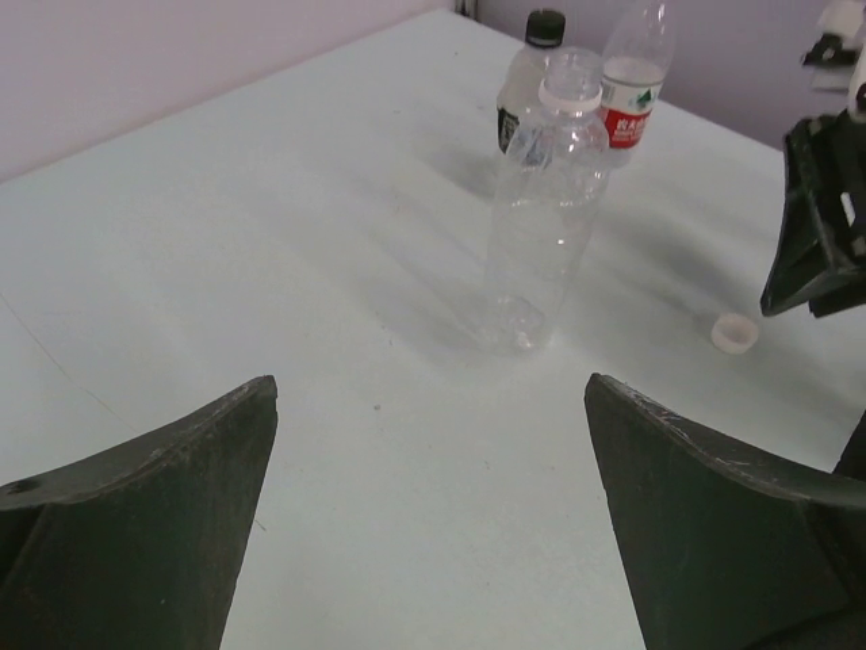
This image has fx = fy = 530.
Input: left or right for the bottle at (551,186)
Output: My answer: right.
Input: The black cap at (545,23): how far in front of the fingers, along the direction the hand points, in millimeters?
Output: Still 361 mm.
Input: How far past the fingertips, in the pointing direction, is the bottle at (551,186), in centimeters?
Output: Still 15.8 cm.
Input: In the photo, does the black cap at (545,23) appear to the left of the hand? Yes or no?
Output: No
